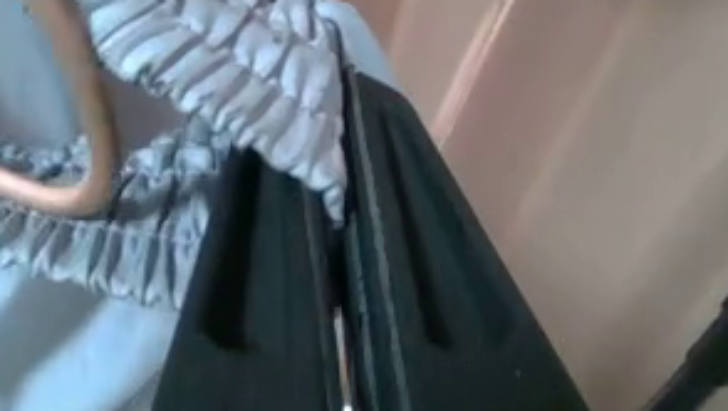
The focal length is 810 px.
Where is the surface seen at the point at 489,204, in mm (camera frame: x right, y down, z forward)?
(127, -2, 870)

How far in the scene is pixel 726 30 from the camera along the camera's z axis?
2.170ft

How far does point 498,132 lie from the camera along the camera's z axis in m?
0.813

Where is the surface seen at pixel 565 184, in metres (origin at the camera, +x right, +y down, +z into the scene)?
(0.193, -0.022, 0.818)

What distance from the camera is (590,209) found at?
0.823 m

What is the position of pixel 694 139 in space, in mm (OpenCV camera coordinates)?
(282, -58, 733)

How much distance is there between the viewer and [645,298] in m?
0.864

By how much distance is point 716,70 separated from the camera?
0.685 m

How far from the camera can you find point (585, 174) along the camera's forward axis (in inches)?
31.51

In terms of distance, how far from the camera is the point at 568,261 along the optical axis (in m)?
0.876

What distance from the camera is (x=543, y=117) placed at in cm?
78.0

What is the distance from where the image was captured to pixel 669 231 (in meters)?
0.804
